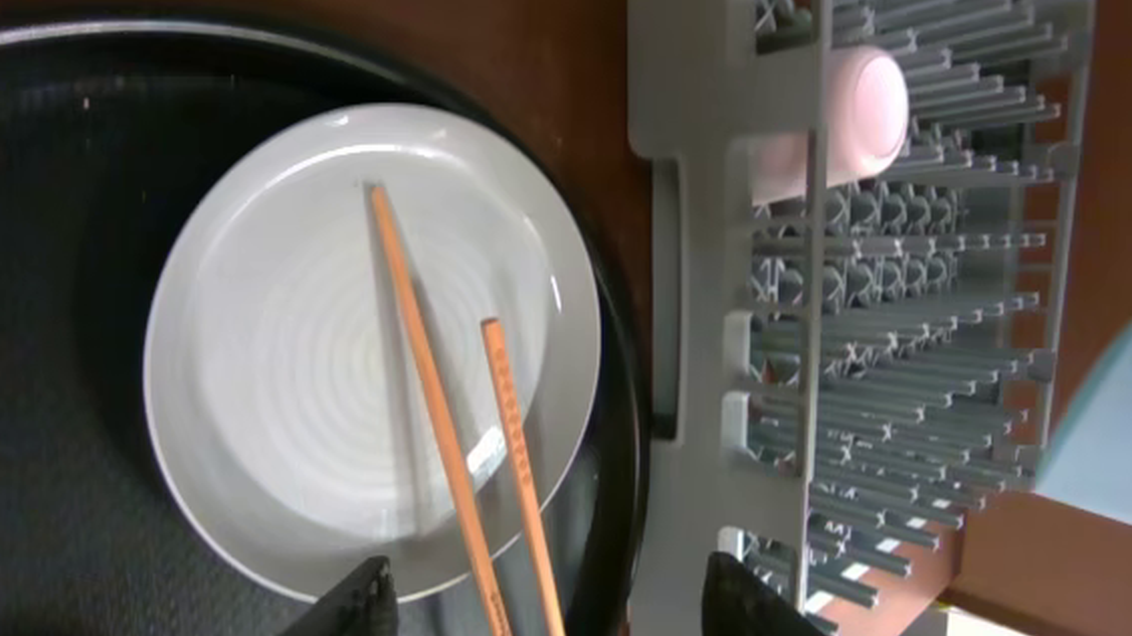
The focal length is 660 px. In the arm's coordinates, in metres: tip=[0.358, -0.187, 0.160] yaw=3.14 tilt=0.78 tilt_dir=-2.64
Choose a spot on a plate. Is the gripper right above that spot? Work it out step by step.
Plate: at (286, 415)
Going straight down, the gripper lands at: (229, 412)
Gap right in the picture: about 0.019 m
Gap up in the picture: about -0.004 m
Picture right, in the arm's axes = (cos(yaw), sin(yaw)) = (cos(3.14), sin(3.14)) = (-1.000, 0.002)
Picture up, in the arm's axes = (-sin(yaw), cos(yaw)) = (-0.002, -1.000)
Move = gap right * picture right + gap up * picture up = 0.019 * (-1.000, 0.002) + (-0.004) * (-0.002, -1.000) = (-0.019, 0.004) m
Target = tip + move = (0.358, -0.187) + (-0.019, 0.004) = (0.339, -0.183) m
Distance to move = sqrt((-0.019)^2 + 0.004^2) = 0.019 m
Lined up (within 0.02 m)? 0.019 < 0.02, so yes
